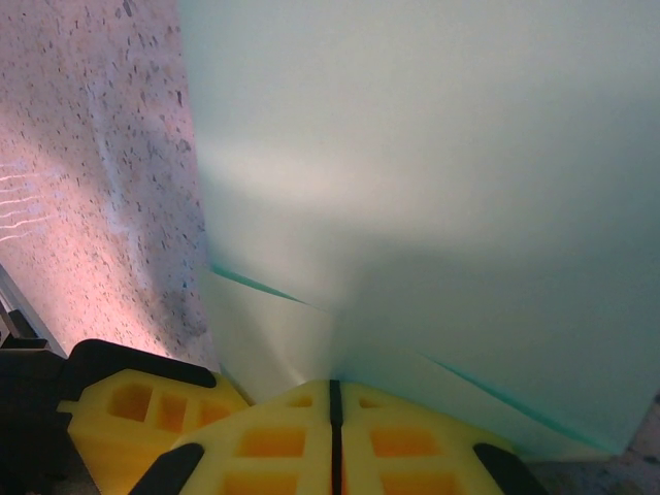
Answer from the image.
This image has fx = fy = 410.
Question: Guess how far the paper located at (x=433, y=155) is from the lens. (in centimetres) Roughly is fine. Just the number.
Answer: 6

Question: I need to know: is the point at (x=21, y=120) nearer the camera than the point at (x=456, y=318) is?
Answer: No

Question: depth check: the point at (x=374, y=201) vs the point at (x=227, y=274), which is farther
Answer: point at (x=227, y=274)

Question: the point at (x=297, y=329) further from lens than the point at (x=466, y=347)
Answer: Yes

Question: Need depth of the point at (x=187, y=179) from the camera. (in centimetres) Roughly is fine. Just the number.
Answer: 11

